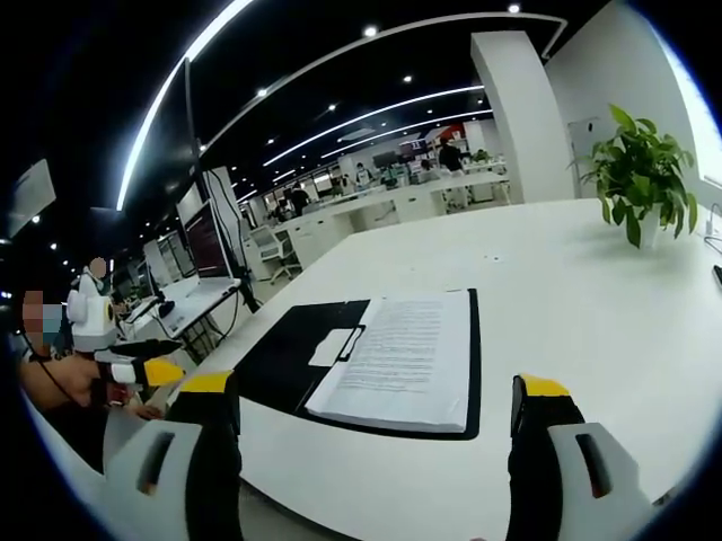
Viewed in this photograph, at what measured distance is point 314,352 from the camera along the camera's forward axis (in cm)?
43.2

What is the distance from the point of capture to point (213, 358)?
505mm

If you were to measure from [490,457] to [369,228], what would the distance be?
366.5 cm

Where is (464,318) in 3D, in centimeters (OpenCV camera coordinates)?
(16.0, 7.3, 38.1)

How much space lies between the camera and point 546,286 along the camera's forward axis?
375mm

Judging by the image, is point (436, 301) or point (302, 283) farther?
point (302, 283)

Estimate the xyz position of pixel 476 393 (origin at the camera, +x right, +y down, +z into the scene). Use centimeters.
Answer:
(13.1, 14.6, 24.7)

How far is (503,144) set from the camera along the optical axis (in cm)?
231.5

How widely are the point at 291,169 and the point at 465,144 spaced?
186.60 inches

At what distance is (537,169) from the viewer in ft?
6.569

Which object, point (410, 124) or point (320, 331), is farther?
point (410, 124)

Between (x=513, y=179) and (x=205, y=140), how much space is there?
15.091ft

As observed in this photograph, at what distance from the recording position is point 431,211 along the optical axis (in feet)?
7.769

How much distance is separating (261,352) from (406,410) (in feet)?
1.221

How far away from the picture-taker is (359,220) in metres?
3.405

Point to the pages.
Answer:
(406, 361)

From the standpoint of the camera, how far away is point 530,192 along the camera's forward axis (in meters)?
2.149

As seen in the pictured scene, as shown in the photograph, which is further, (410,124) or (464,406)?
(410,124)
